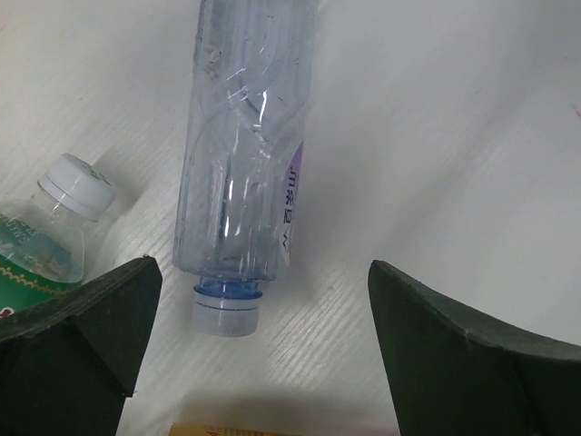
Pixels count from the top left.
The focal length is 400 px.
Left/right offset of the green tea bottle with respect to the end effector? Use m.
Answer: left: 0.10 m
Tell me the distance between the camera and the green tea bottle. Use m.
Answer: 0.15 m
